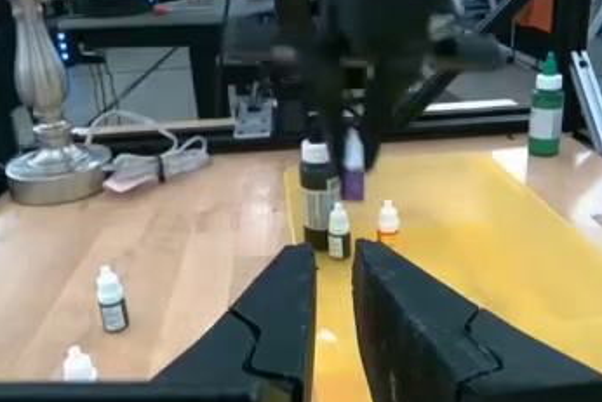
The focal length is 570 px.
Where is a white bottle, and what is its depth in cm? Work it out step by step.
Pixel: (108, 288)
Edge pixels: (106, 266), (117, 331)
Span in the image = √((117 − 106)² + (331 − 266)²) = 66 px
Real span ≈ 4.8 cm
Depth = focal length × real span ÷ span in the image = 570 × 4.8 ÷ 66 = 41.5 cm
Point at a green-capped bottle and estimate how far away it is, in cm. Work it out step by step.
Pixel: (545, 115)
Edge pixels: (542, 156), (552, 54)
Span in the image = √((552 − 542)² + (156 − 54)²) = 102 px
Real span ≈ 12.1 cm
Depth = focal length × real span ÷ span in the image = 570 × 12.1 ÷ 102 = 67.6 cm
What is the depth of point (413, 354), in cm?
7.3
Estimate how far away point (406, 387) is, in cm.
7.6
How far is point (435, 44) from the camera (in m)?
0.357
